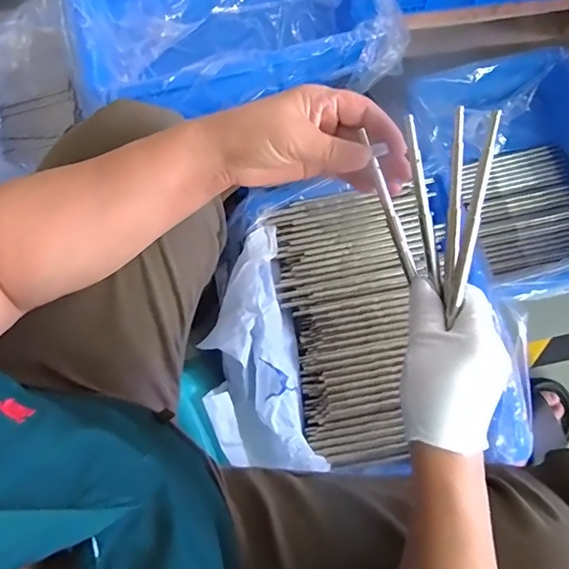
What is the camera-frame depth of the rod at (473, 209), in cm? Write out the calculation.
Edges: (495, 111), (448, 329)
Actual size parallel to the image plane ~ 14.7 cm
Size in the image = sqrt((495 - 448)**2 + (329 - 111)**2) = 223 px
Focal length ~ 470 px
Depth = focal length * actual size / size in the image = 470 * 14.7 / 223 = 31.0 cm
